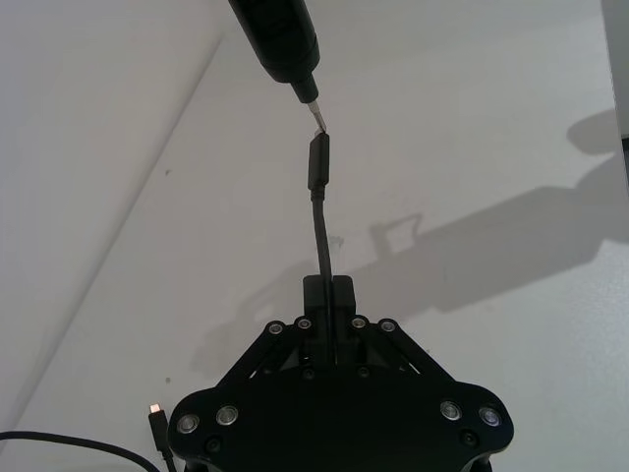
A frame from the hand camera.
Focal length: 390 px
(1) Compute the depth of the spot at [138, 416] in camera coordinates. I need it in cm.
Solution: 27.8
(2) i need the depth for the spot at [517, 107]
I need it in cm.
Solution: 36.3
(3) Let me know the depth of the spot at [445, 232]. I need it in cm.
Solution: 30.0
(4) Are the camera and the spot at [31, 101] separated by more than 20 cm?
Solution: Yes
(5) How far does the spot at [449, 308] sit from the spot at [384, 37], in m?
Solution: 0.386
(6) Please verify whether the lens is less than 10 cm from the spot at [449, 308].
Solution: No
